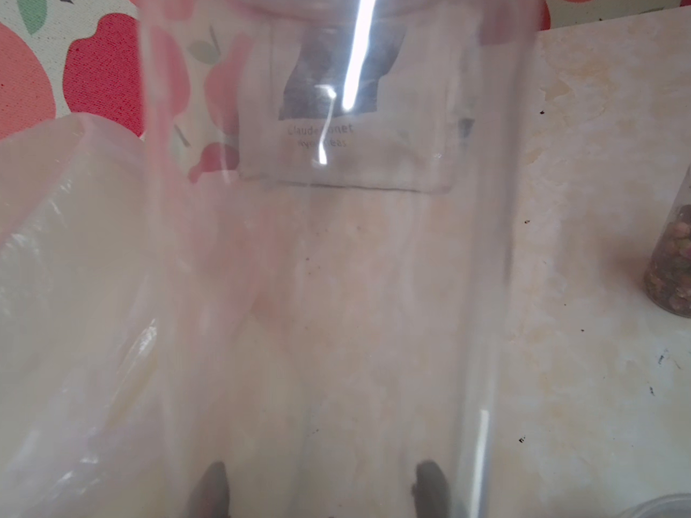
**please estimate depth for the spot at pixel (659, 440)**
23.9 cm

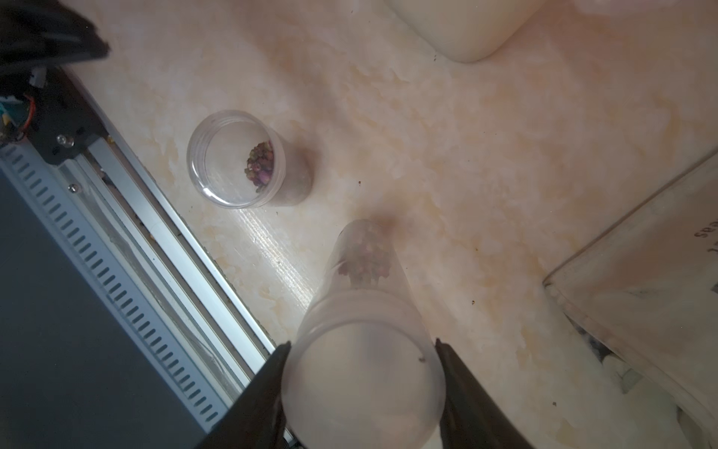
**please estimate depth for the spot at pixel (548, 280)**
30.7 cm

